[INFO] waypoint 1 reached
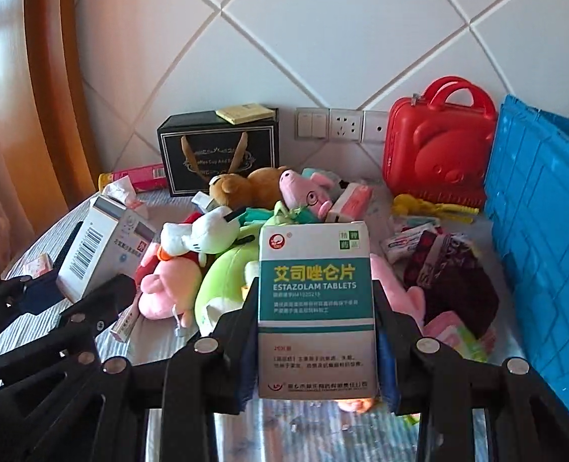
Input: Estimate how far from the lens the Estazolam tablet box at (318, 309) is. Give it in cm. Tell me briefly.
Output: Roughly 9.3 centimeters.
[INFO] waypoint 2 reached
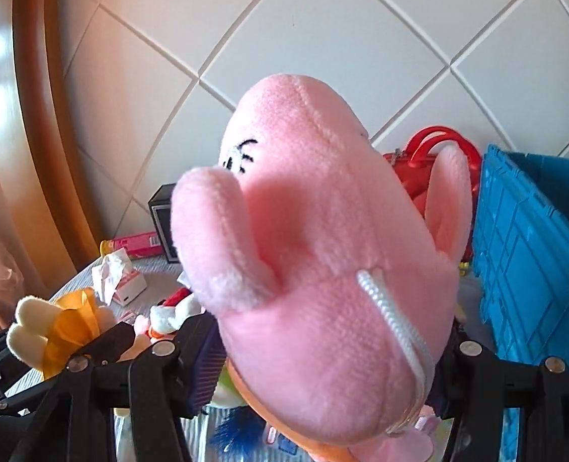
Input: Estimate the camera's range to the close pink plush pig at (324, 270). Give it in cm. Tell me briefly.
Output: 6.9 centimeters or so.
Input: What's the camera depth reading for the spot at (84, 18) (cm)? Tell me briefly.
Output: Estimated at 59.7 centimeters.
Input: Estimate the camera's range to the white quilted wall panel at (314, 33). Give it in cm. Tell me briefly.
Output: Roughly 58.0 centimeters from the viewpoint.
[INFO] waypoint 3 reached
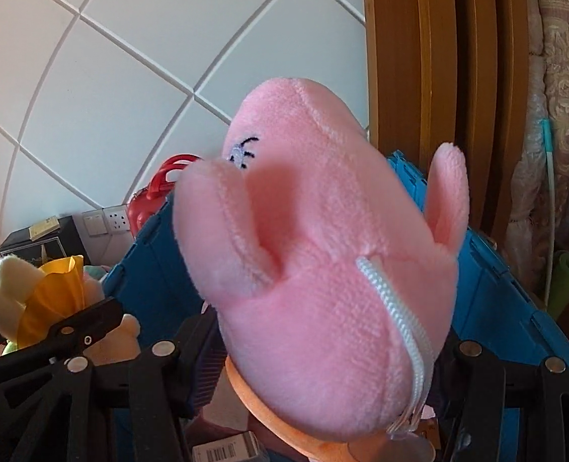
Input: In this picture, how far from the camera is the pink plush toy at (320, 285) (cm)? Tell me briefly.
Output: The pink plush toy at (320, 285) sits about 6.8 centimeters away.
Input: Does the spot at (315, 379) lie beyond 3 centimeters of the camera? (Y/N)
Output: Y.
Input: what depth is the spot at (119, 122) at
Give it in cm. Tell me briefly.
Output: Roughly 69.2 centimeters from the viewpoint.
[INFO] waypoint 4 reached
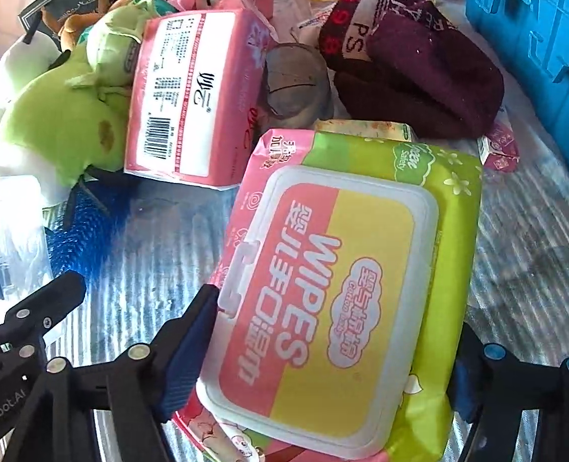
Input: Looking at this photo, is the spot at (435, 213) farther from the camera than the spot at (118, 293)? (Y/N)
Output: N.
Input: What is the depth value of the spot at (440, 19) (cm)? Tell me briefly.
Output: Roughly 21.7 centimeters.
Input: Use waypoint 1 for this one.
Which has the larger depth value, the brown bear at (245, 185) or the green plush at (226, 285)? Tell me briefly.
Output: It would be the brown bear.
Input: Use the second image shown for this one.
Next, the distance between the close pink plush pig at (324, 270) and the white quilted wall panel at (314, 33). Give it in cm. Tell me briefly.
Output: roughly 67.6 centimeters
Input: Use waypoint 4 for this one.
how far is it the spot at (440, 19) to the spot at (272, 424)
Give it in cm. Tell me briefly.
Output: About 33.0 centimeters.
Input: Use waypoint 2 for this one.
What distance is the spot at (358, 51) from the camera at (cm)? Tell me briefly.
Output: 58.5 centimeters or so.
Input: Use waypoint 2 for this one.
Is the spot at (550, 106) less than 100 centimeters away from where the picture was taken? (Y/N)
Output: Y.
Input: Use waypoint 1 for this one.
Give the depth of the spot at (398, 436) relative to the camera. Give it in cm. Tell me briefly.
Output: Looks like 30.0 centimeters.
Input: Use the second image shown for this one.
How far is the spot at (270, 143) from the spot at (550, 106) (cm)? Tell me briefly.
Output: It comes to 88.0 centimeters.
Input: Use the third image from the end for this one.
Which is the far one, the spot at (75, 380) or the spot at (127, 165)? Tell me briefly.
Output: My answer is the spot at (127, 165).
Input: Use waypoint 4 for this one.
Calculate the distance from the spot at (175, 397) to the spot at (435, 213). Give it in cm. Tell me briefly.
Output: About 9.8 centimeters.
